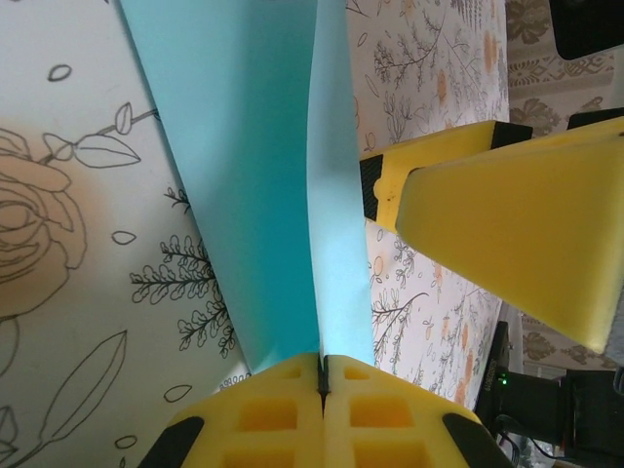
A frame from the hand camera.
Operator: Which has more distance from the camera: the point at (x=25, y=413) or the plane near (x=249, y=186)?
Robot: The plane near (x=249, y=186)
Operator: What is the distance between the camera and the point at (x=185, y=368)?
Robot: 86 mm
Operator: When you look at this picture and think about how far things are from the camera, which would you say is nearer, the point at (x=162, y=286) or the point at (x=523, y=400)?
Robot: The point at (x=162, y=286)
